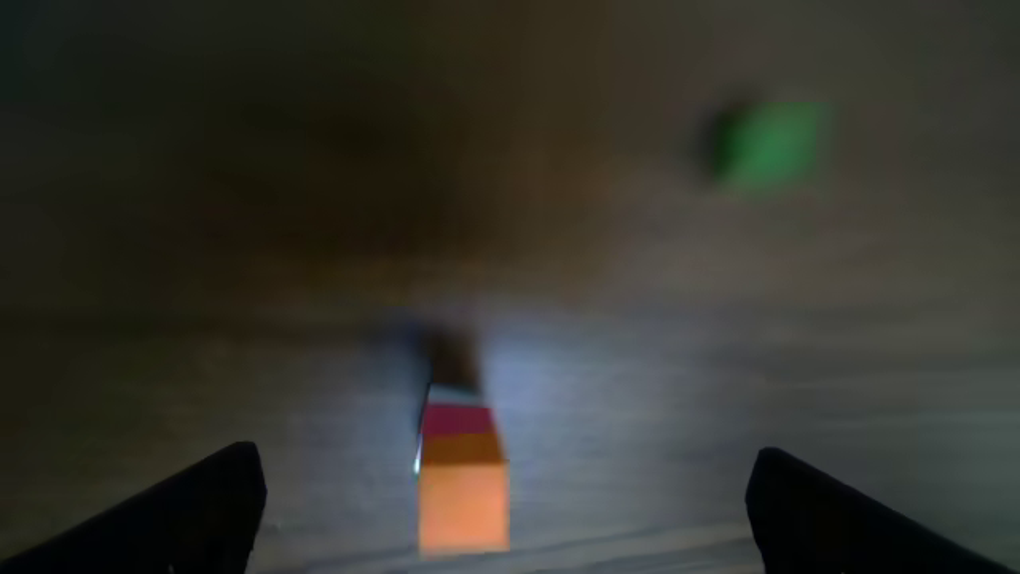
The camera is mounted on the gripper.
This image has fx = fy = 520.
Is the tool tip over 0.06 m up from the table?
Yes
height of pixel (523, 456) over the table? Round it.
Its height is 0.00 m.
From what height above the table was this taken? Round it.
It's 0.22 m up.
